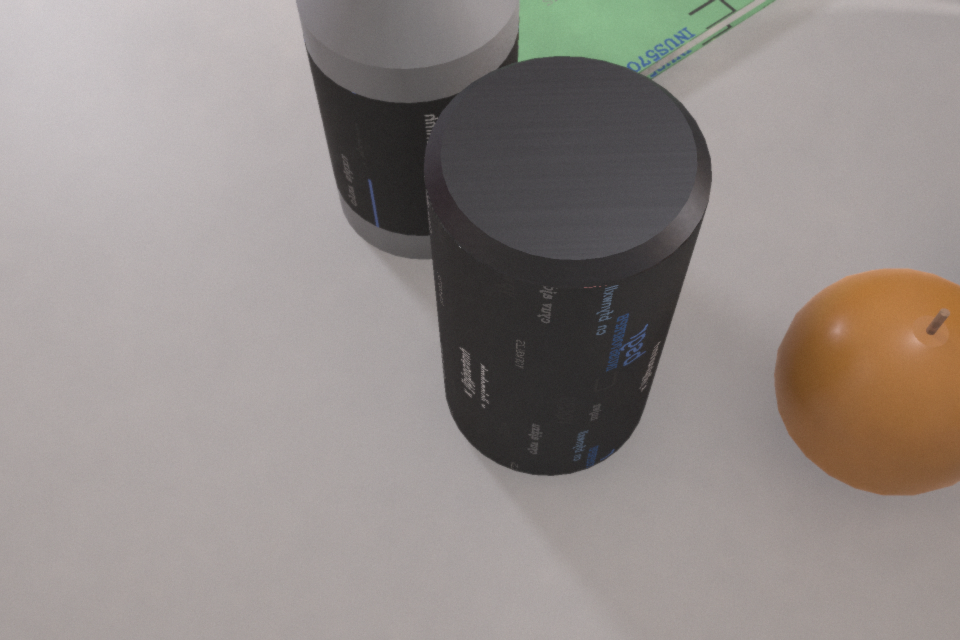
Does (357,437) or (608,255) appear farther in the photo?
(357,437)

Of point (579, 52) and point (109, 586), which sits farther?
point (579, 52)

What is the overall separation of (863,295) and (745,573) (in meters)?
0.090

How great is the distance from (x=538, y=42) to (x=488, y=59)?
0.117 m

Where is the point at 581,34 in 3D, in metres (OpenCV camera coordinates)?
(0.040, -0.112, 0.402)

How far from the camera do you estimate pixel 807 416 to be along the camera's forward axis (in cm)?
29.1

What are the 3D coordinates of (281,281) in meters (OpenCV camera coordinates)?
(-0.070, -0.013, 0.360)

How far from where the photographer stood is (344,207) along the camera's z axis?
14.38 inches

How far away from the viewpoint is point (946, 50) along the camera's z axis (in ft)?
1.341

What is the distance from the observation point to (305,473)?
325mm

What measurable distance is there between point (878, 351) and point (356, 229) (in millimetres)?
181

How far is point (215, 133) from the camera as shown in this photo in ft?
1.288

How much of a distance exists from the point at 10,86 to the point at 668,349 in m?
0.276

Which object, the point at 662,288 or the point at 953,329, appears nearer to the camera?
the point at 662,288

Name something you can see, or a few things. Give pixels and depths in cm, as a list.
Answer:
- can [559,253]: 21.9 cm

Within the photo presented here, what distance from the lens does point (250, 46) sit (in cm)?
41.4

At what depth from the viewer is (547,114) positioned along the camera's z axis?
0.238 meters

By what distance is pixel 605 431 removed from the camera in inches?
11.74
